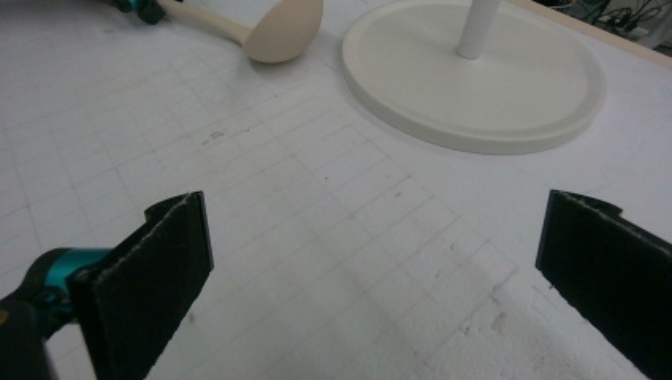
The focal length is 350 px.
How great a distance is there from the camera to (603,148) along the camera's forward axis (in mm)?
231

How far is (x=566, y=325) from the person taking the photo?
158 mm

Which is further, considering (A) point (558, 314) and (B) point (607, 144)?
(B) point (607, 144)

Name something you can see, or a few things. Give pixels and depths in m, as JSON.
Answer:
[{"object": "ladle bowl", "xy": [287, 32], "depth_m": 0.253}]

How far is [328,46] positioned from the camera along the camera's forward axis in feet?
0.999

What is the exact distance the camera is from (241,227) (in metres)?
0.187

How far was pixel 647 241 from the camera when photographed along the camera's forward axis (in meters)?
0.064

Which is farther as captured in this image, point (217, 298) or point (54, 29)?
point (54, 29)

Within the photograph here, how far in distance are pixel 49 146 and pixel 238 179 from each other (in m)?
0.131

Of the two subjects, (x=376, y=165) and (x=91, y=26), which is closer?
(x=376, y=165)

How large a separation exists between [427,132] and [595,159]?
11.1cm

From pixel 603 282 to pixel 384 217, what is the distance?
124mm

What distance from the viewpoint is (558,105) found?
0.242m

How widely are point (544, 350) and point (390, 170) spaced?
0.120 meters

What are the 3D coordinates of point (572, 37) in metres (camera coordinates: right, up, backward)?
(0.210, 0.135, -0.303)

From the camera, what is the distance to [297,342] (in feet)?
0.496

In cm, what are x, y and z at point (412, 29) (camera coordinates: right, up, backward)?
(6.9, 14.2, -30.4)

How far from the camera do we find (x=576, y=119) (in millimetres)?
232
